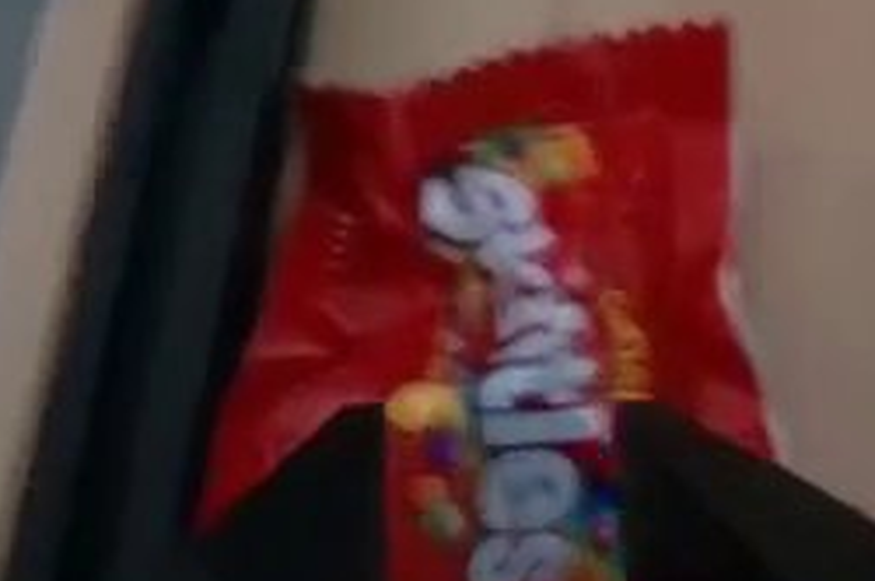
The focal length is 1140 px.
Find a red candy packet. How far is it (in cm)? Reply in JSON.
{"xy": [495, 288], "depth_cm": 12.9}
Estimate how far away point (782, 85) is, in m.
0.152
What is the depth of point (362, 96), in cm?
14.3
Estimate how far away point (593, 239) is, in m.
0.130
